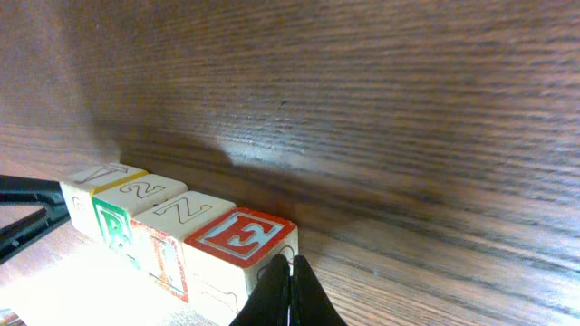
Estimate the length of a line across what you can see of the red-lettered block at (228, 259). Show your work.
Physical size ~ 4.2 cm
Endpoints: (190, 296), (273, 216)
Apparent size = sqrt((273 - 190)**2 + (296 - 216)**2) = 115 px
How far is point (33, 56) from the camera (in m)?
0.19
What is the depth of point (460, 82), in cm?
6.9
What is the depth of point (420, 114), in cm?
7.6
